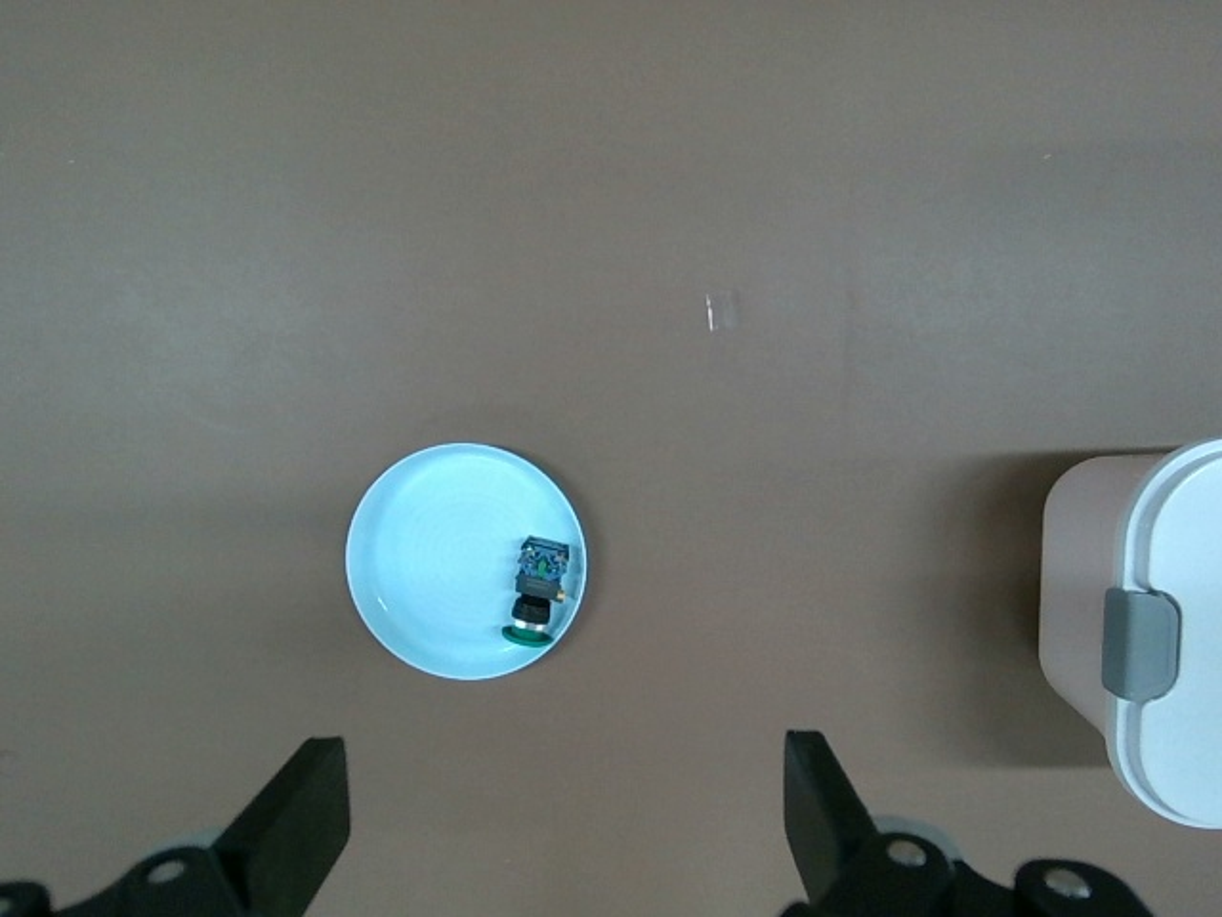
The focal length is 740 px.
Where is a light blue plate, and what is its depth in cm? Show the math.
Location: (430, 574)
Edges: (346, 562), (587, 562)
Apparent size = 587 - 346 = 241 px
Physical size ≈ 18.6 cm
Depth = focal length × physical size / apparent size = 740 × 18.6 / 241 = 57.1 cm
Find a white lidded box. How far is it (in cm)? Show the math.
Location: (1163, 648)
Edges: (1130, 457), (1130, 791)
Apparent size = 791 - 457 = 334 px
Physical size ≈ 20.7 cm
Depth = focal length × physical size / apparent size = 740 × 20.7 / 334 = 45.9 cm
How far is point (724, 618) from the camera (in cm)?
58.6
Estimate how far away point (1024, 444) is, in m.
0.567
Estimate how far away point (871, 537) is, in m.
0.577
